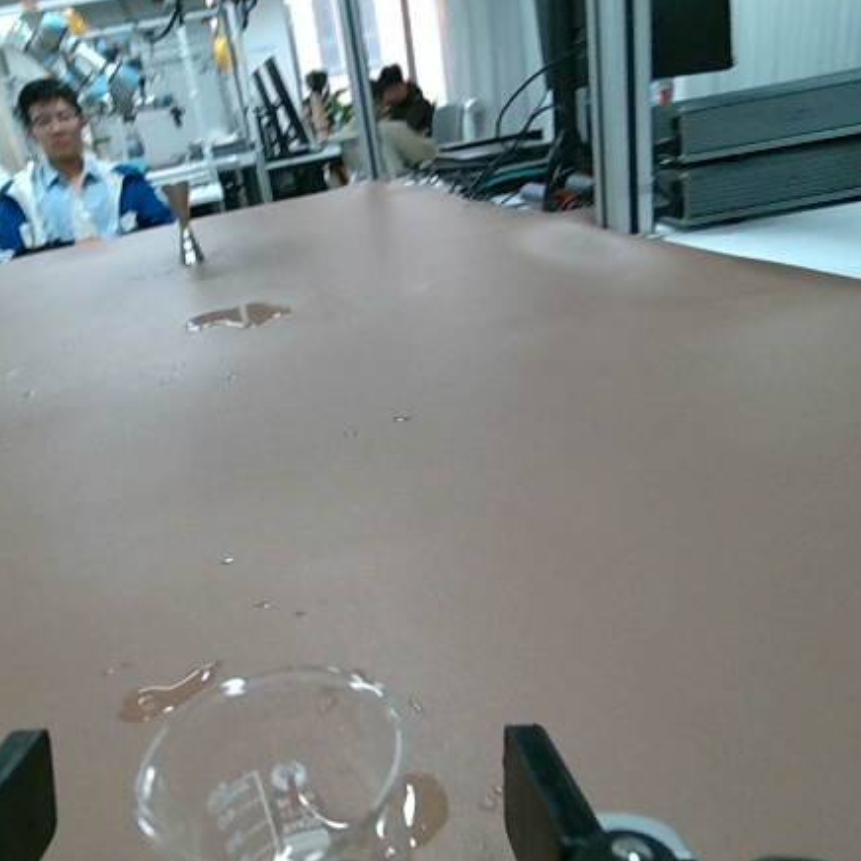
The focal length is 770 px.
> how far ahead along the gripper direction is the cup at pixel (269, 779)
4.6 cm
